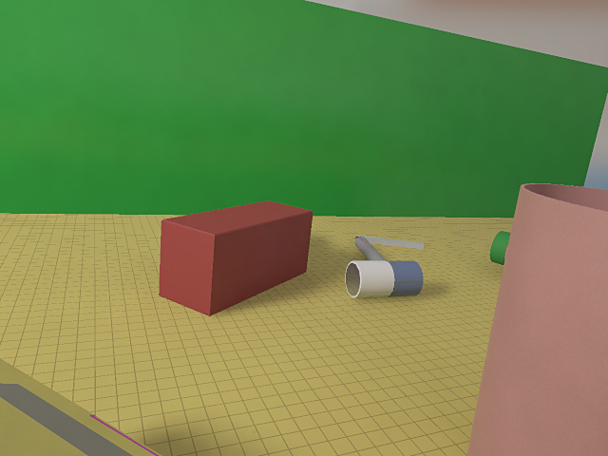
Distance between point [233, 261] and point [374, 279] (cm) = 10 cm
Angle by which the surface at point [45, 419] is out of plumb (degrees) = 61 degrees
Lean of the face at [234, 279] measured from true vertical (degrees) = 0 degrees
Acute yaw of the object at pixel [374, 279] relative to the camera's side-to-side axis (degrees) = 19 degrees
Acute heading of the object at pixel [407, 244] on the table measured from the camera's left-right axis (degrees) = 3 degrees
